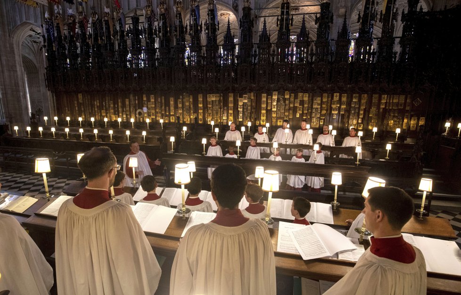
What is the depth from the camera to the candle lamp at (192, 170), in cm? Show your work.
Edges: (189, 161), (192, 177)
True size parallel to the image plane ≈ 38.1 cm
Size in the image = √((192 − 189)² + (177 − 161)²) = 16 px
Focal length ≈ 230 px
Depth = focal length × true size ÷ size in the image = 230 × 38.1 ÷ 16 = 547.7 cm
